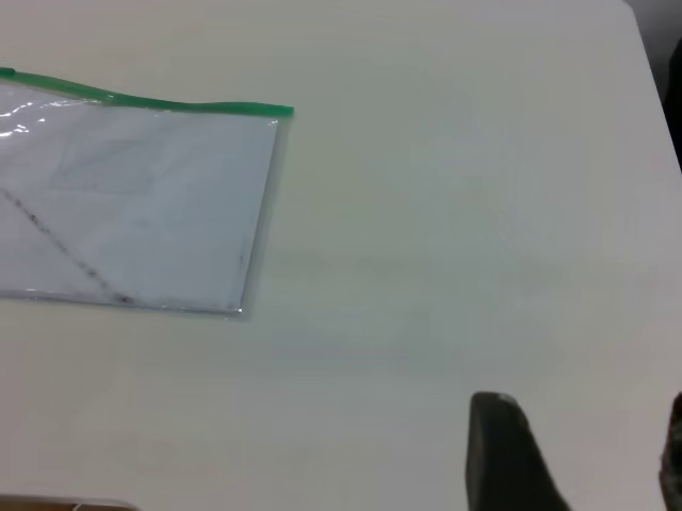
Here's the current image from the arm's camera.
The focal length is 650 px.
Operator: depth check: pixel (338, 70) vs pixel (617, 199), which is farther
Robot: Pixel (338, 70).
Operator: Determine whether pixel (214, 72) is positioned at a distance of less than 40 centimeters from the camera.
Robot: No.
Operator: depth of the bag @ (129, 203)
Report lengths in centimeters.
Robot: Around 58.3 centimeters.
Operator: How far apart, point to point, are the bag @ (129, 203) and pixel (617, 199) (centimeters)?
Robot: Around 43.5 centimeters.
